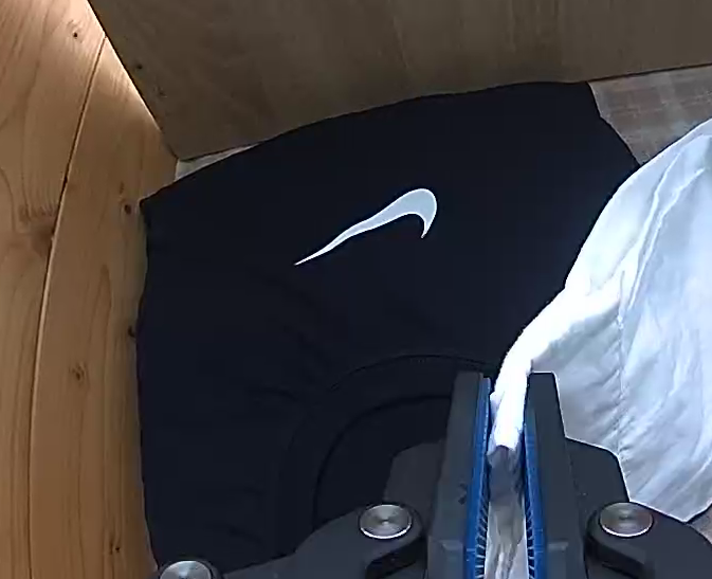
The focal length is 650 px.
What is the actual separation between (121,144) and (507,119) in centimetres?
24.3

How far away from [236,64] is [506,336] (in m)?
0.203

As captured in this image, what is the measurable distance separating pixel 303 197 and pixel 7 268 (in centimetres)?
16.9

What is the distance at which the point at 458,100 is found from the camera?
348mm

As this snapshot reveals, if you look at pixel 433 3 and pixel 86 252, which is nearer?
pixel 433 3

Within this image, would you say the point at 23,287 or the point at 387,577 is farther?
the point at 23,287

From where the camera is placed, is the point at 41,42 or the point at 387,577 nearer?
the point at 387,577

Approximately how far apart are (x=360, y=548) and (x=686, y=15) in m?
0.332

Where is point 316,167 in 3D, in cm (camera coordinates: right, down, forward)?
(-2.3, -6.7, 36.1)

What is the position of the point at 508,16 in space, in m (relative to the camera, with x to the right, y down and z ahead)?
(0.075, -0.141, 0.307)

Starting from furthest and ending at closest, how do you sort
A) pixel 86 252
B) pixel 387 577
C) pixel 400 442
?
pixel 86 252
pixel 400 442
pixel 387 577

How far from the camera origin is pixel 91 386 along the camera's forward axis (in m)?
0.349

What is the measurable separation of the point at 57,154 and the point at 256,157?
0.121m

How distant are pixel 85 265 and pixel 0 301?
0.224ft

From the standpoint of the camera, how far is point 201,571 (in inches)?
3.01

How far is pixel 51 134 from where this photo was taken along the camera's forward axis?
0.342 metres

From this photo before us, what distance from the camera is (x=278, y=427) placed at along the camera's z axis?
31.5cm

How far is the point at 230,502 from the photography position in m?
0.312

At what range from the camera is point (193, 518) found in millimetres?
316

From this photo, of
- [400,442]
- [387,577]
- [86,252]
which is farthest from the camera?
[86,252]

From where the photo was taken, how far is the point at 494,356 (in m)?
0.293

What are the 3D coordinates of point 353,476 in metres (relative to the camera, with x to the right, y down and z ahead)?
(-0.004, 0.087, 0.296)

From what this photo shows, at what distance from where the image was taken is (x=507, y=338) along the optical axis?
295 millimetres
